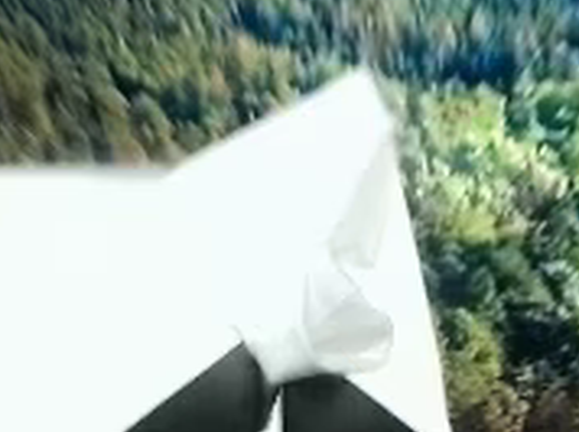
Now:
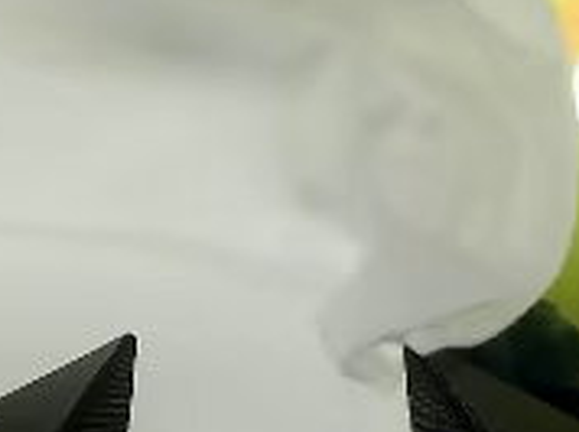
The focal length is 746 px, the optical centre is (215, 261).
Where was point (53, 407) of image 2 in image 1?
on the gripper
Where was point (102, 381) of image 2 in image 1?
on the gripper
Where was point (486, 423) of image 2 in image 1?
on the gripper
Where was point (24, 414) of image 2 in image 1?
on the gripper
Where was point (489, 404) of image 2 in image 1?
on the gripper
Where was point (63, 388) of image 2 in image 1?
on the gripper
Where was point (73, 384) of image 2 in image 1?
on the gripper
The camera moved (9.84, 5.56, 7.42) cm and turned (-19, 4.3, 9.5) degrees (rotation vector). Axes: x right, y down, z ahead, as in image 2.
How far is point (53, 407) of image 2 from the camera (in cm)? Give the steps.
Same point in image 1: it moves with the camera, so can't triangulate
Estimated depth ~ 13.7 cm
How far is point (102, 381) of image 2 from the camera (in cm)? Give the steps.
Same point in image 1: it moves with the camera, so can't triangulate
Estimated depth ~ 14.8 cm
